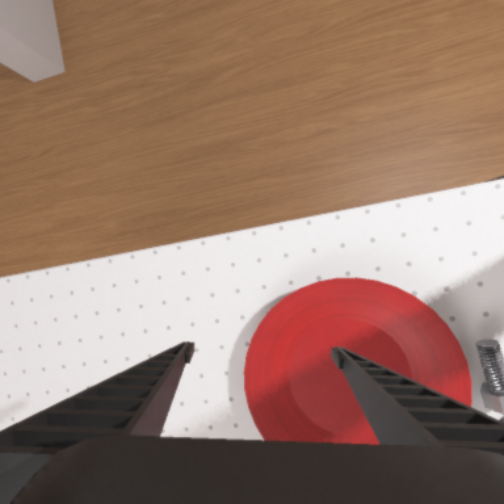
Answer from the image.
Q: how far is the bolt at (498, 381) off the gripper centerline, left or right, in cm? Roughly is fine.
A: 23 cm right
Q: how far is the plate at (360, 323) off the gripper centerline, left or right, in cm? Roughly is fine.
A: 11 cm right
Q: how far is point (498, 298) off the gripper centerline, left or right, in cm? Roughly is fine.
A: 25 cm right
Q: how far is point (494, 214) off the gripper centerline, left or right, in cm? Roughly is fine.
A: 24 cm right
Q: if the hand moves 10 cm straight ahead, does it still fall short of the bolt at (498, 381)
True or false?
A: True
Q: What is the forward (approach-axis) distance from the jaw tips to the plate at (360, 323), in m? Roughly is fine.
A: 0.19 m
